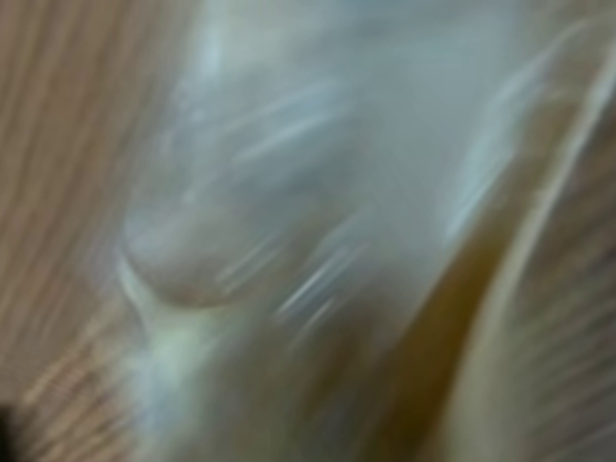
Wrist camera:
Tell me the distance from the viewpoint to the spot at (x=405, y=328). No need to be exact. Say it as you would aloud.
One hundred eighty-six millimetres.
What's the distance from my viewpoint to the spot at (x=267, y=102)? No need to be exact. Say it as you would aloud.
One hundred seventy-six millimetres.
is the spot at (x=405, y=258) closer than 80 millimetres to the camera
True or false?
False.
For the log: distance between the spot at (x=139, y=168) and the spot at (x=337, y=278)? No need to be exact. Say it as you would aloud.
Sixty-seven millimetres.
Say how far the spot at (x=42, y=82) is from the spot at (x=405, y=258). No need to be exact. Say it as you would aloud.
One hundred twenty-two millimetres.
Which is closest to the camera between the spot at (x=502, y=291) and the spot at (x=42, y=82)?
The spot at (x=502, y=291).
